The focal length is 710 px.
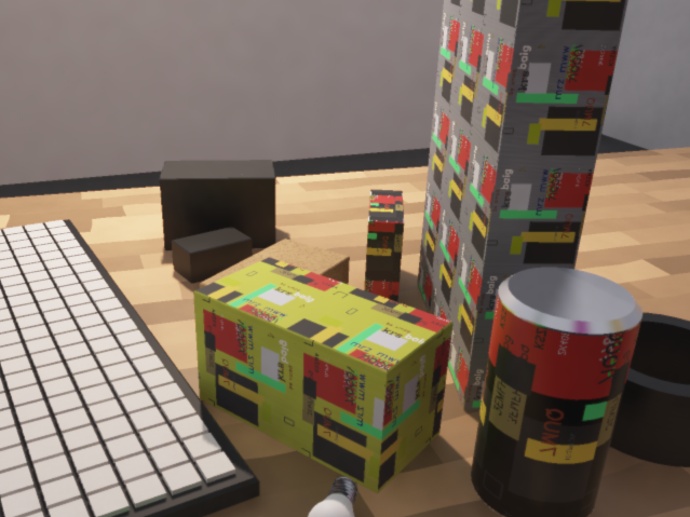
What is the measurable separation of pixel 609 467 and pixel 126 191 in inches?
24.21

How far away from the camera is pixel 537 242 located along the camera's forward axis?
0.41 metres

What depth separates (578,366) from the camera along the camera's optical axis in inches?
12.64

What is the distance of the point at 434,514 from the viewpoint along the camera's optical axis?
37.1 centimetres

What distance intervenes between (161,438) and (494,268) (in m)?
0.21

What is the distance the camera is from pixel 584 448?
34.1 centimetres

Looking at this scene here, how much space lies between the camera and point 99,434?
0.40 meters

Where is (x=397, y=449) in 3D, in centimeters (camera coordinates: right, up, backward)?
(2.9, -10.5, -38.8)

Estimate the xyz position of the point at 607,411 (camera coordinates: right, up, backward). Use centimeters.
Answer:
(12.3, -7.2, -33.7)

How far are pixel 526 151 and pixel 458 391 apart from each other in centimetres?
16.9

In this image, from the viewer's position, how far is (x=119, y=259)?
0.65 metres

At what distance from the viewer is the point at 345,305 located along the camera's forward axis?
413mm

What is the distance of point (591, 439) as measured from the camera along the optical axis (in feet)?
1.12

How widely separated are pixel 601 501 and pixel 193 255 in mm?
368
